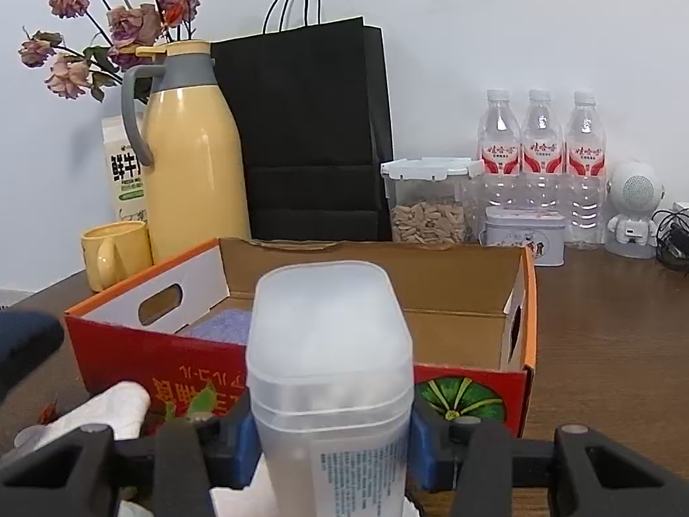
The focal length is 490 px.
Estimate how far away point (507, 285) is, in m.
0.433
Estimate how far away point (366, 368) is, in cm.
10.0
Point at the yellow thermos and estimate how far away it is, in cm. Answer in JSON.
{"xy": [196, 161], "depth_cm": 57.4}
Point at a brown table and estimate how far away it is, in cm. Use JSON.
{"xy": [664, 399], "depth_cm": 28.8}
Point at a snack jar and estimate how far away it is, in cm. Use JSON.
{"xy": [430, 201], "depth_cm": 60.9}
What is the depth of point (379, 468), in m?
0.111
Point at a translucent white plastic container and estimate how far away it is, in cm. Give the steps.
Location: (331, 372)
Edges: (250, 398), (412, 393)
Apparent span = √((412 − 250)² + (398 − 393)²) = 162 px
Physical span ≈ 3.6 cm
Distance = focal length × physical span ÷ apparent span = 490 × 3.6 ÷ 162 = 10.9 cm
